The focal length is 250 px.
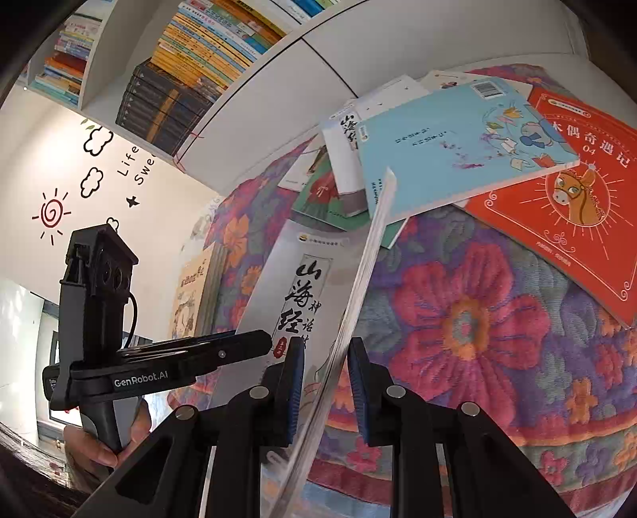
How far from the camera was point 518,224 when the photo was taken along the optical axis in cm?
13.5

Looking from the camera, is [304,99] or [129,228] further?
[129,228]

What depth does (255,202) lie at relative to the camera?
417mm

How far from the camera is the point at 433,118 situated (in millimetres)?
203

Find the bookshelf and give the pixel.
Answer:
[191,64]

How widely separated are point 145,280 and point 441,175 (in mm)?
1725

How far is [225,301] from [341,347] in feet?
0.96

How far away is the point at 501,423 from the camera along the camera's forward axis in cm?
10.4

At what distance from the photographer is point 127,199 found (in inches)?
49.52

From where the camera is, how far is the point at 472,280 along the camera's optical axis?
152 mm

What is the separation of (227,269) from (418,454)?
1.333 ft

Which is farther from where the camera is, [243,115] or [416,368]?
[243,115]

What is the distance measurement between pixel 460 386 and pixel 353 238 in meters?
0.16

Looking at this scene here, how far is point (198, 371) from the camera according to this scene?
120mm

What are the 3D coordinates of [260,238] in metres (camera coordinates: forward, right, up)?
(0.368, -0.094, 0.066)

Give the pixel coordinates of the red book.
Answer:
[573, 191]

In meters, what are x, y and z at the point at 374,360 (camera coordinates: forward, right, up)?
(0.182, 0.042, -0.062)

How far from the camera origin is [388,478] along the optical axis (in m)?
0.13

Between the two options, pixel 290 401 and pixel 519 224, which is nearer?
pixel 290 401

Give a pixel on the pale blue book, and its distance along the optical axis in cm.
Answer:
[458,148], 17.7 cm
